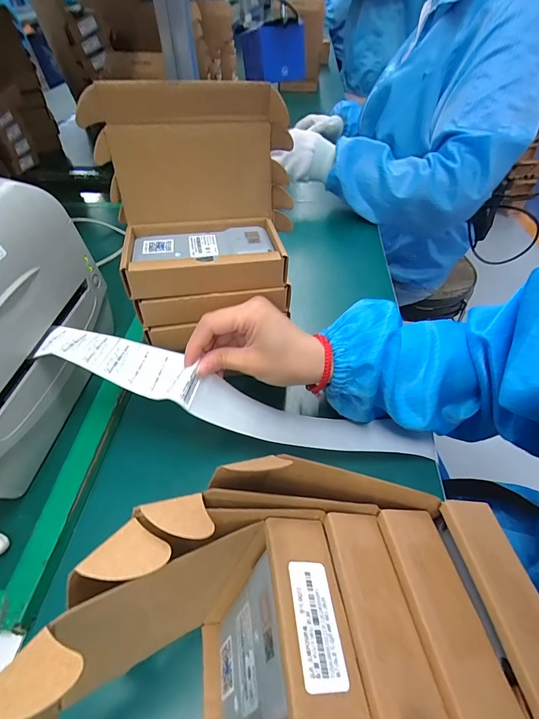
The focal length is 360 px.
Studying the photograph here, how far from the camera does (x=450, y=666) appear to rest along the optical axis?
12.7 cm

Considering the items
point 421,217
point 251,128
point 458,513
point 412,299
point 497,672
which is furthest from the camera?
point 412,299

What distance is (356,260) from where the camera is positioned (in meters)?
0.703

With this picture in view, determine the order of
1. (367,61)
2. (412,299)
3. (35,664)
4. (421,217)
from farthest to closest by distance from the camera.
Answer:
(367,61) → (412,299) → (421,217) → (35,664)

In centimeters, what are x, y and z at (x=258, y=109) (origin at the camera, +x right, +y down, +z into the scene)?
(-0.9, -19.7, 28.8)

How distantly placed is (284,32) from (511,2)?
1.319ft

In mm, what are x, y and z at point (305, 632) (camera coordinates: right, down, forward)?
(13, 96, 128)

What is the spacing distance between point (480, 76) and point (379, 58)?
1001 mm

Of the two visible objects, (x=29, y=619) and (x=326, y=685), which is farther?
(x=29, y=619)

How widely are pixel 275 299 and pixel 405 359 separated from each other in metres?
0.126

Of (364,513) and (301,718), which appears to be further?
(364,513)

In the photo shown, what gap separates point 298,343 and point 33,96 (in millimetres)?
773

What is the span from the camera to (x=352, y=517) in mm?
165

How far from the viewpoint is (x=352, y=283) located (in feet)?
2.507

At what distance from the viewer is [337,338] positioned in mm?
302

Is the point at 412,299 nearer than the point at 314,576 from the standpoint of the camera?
No

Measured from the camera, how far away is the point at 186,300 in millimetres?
306

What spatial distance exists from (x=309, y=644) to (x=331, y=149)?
0.661 m

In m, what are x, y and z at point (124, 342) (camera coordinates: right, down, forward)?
(-0.121, -0.014, 0.305)

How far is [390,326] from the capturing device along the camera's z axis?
0.280m

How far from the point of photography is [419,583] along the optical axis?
14.6 centimetres

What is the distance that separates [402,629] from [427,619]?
0.035ft

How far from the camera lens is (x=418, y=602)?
141 millimetres
